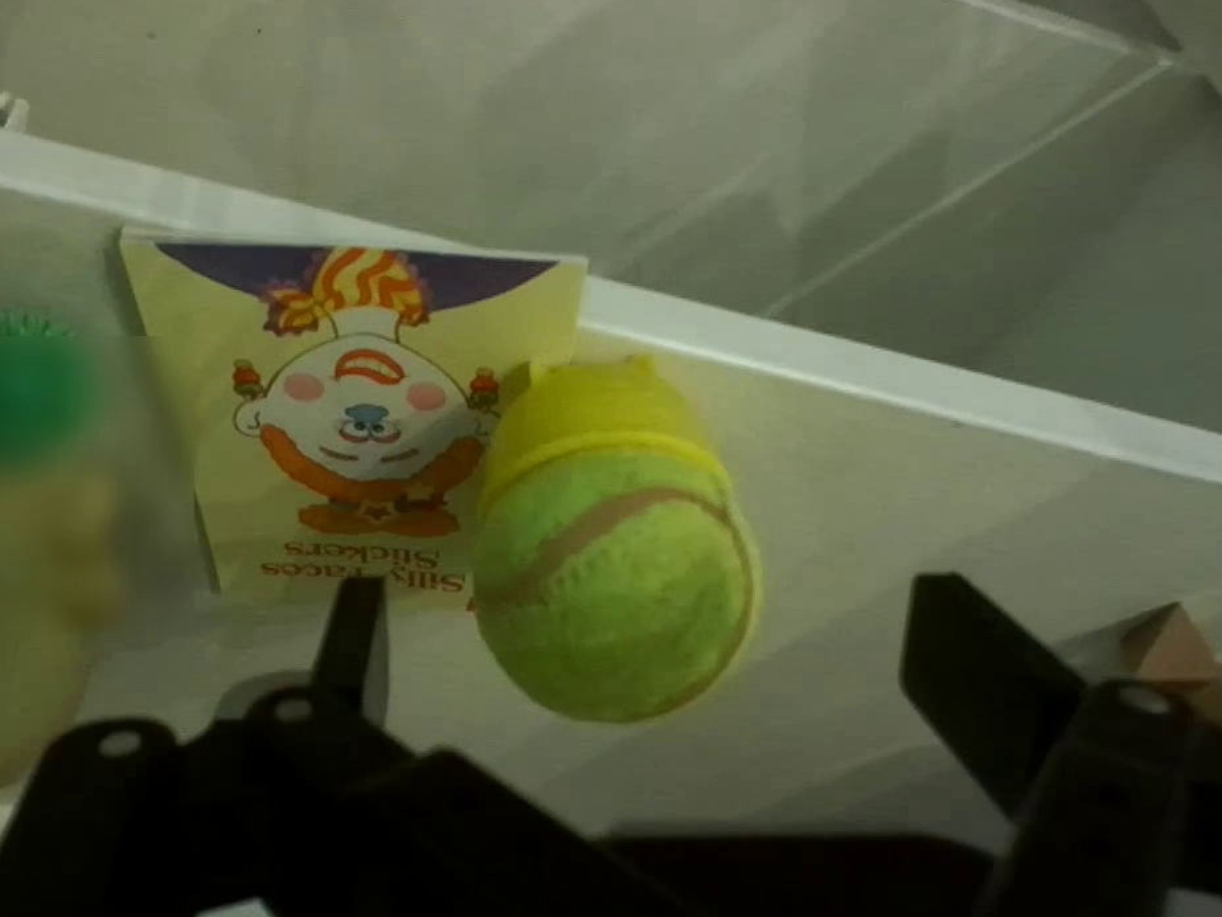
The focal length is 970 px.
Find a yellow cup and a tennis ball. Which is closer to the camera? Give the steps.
Yellow cup: pixel (605, 398), depth ≈ 21.8 cm
Tennis ball: pixel (616, 592), depth ≈ 19.0 cm
Compare the depths: 19.0 < 21.8
Closer: tennis ball
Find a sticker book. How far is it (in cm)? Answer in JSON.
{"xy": [372, 433], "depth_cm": 25.8}
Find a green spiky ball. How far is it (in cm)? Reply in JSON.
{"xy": [15, 393], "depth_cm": 22.4}
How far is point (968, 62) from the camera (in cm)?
46.0
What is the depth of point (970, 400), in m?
0.249
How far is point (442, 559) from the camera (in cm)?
30.5
